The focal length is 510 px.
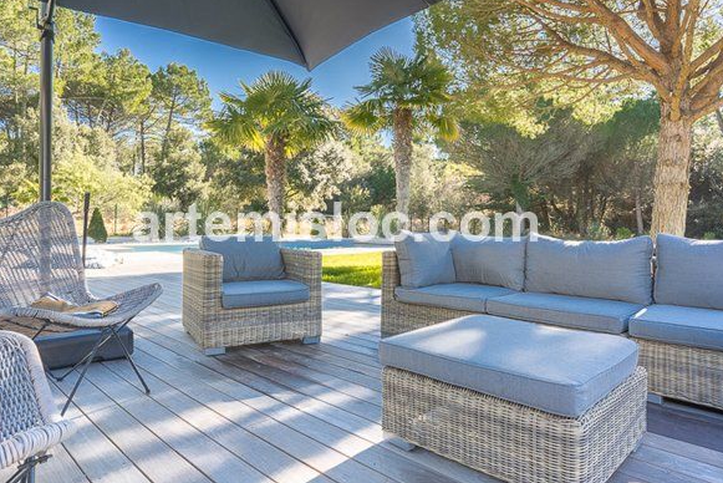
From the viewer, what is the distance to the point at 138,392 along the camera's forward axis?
105 inches

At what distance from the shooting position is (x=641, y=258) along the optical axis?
3114mm

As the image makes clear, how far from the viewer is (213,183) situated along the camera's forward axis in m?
19.8

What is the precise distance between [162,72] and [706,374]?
857 inches

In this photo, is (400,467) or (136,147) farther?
(136,147)

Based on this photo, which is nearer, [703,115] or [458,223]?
[703,115]

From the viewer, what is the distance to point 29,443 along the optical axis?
0.96 metres

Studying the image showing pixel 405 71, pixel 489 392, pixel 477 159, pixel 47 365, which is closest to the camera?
pixel 489 392

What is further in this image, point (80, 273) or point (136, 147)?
point (136, 147)

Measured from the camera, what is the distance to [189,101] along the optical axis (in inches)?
823

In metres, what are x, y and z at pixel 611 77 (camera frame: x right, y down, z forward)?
(3.00, -1.98, 6.21)

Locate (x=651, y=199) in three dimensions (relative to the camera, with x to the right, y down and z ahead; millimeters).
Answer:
(7578, -1120, 13723)

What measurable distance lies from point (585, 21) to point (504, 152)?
27.9 feet

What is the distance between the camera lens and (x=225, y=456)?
6.55ft

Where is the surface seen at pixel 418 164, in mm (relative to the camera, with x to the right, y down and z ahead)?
(2038, -2793, 18411)

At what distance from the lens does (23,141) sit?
52.8 ft

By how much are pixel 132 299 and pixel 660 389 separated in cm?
275

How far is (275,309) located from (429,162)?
1644 centimetres

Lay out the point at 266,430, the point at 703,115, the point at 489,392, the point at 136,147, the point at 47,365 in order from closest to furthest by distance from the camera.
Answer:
1. the point at 489,392
2. the point at 266,430
3. the point at 47,365
4. the point at 703,115
5. the point at 136,147

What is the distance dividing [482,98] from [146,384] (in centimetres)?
568

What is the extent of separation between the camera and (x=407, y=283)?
366 centimetres

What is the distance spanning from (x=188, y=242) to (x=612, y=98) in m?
11.9

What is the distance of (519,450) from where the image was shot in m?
1.77
